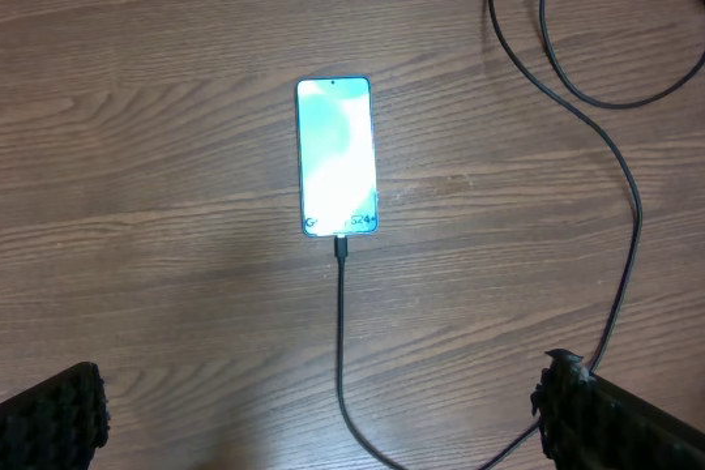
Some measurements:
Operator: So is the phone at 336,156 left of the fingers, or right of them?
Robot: right
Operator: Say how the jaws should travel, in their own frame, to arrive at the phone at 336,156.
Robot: 1.1 inches right, 1.7 inches down, 13.7 inches forward.
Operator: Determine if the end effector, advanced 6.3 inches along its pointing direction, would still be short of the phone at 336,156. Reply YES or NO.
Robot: YES.
